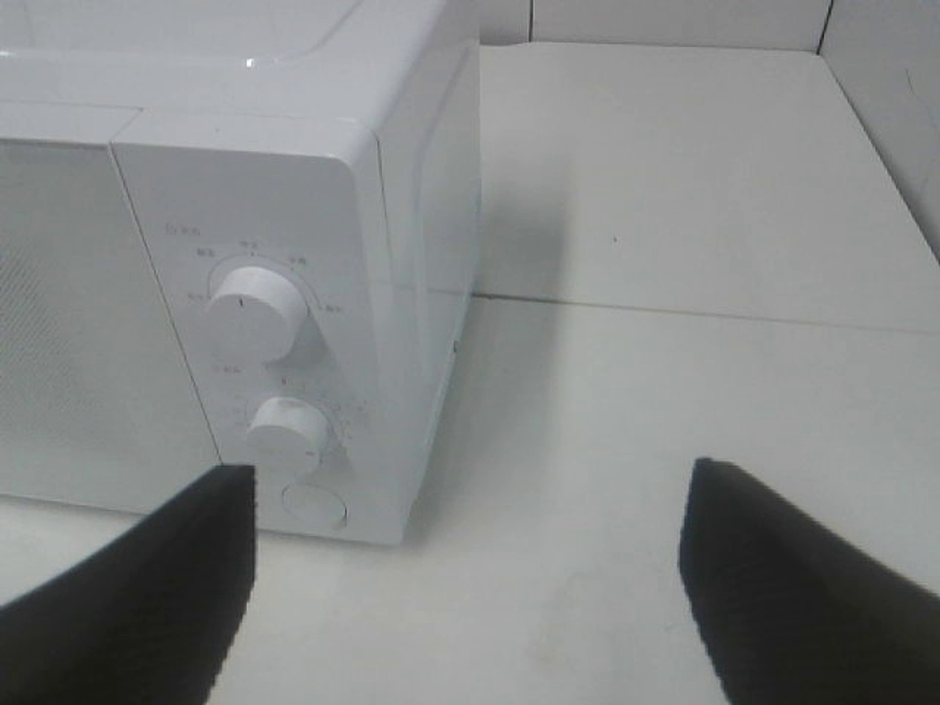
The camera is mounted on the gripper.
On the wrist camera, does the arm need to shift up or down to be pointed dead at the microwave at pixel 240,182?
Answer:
up
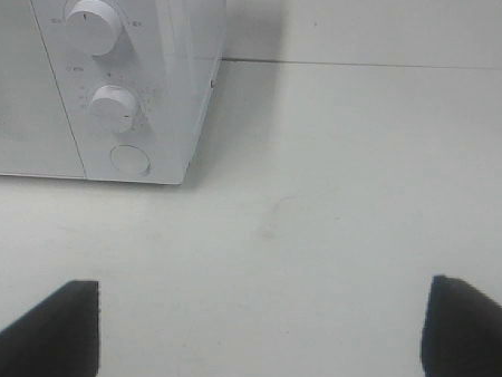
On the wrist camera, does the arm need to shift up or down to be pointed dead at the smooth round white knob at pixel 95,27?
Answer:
up
